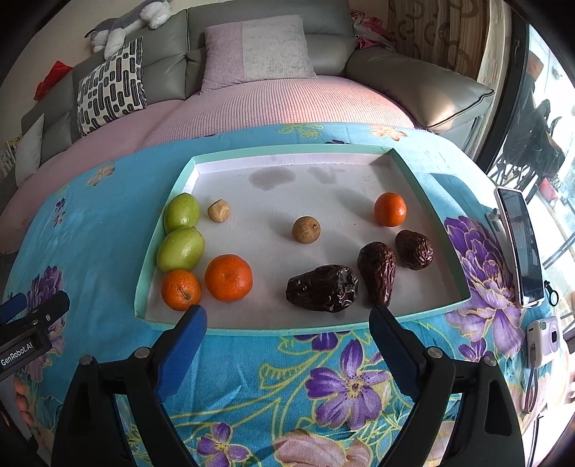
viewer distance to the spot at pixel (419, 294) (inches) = 6.8
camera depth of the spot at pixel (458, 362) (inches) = 2.2
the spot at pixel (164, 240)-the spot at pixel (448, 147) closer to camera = spot at pixel (164, 240)
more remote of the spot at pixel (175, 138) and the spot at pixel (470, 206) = spot at pixel (175, 138)
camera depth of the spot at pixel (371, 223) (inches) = 8.8
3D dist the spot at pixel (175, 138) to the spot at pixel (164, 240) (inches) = 14.1
